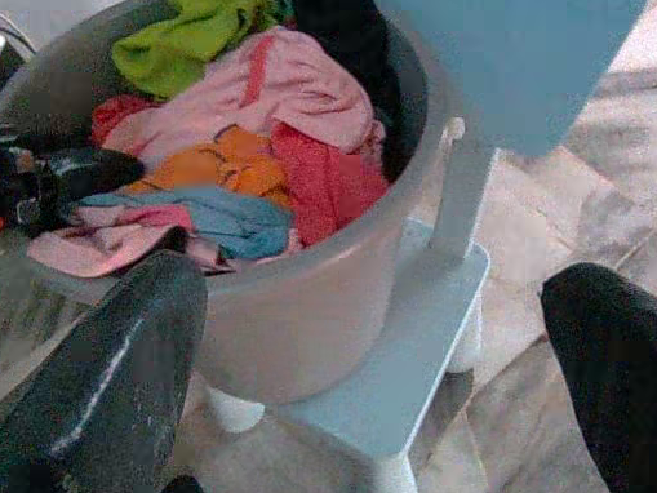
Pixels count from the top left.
Between the spot at (364, 423) and the spot at (424, 447), how much farther out is the latter? Use centimeters. Round it. Don't use digits.
twenty-five centimetres
Which of these is closer to the viewer: the spot at (638, 138) or the spot at (163, 319)?
the spot at (163, 319)
Need the closer of the spot at (45, 480) and the spot at (413, 463) to the camera.
the spot at (45, 480)
Depth reading at the spot at (618, 341)? Use centimeters. Round it. Don't use digits.
eight centimetres
